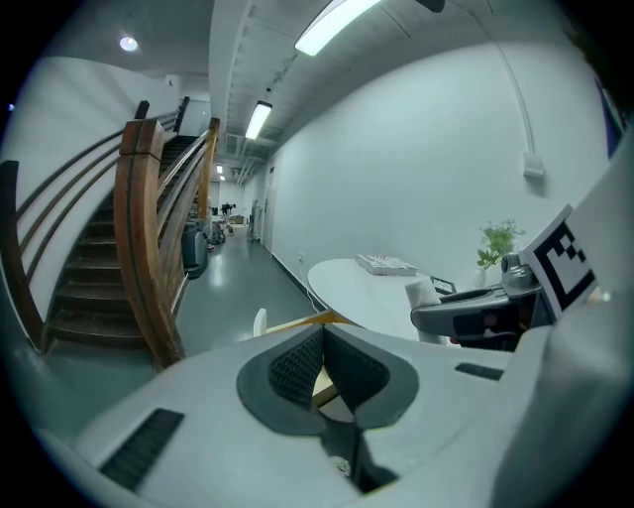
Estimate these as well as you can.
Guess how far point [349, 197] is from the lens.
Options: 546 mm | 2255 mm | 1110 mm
1110 mm
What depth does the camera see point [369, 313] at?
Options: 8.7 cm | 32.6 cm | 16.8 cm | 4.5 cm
32.6 cm
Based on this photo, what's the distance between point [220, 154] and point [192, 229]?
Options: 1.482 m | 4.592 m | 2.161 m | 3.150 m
3.150 m
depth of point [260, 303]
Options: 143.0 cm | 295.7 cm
143.0 cm
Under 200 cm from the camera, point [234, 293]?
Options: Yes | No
Yes
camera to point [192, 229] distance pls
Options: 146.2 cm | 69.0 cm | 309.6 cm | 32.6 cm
146.2 cm
